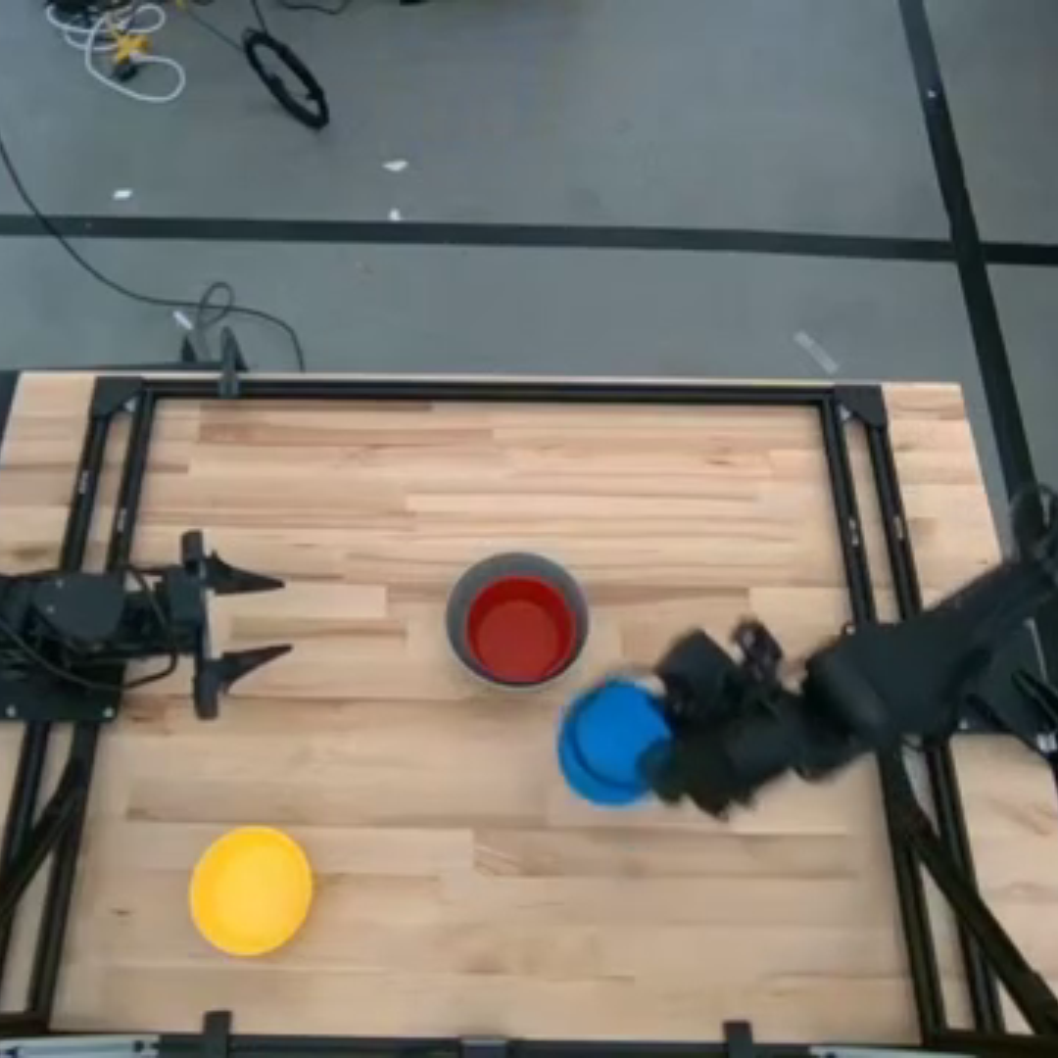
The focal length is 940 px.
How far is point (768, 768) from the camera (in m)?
0.684
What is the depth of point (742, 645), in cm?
83.0
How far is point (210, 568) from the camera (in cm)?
92.7
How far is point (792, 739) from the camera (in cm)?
68.8
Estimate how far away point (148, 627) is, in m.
0.876
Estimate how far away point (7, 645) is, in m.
0.840
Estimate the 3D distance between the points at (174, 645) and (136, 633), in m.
0.038
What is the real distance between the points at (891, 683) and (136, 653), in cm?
65.0
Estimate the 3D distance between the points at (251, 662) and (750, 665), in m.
0.466
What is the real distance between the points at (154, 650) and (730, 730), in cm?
52.8
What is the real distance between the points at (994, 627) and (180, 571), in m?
0.660
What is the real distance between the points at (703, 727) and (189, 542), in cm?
51.4
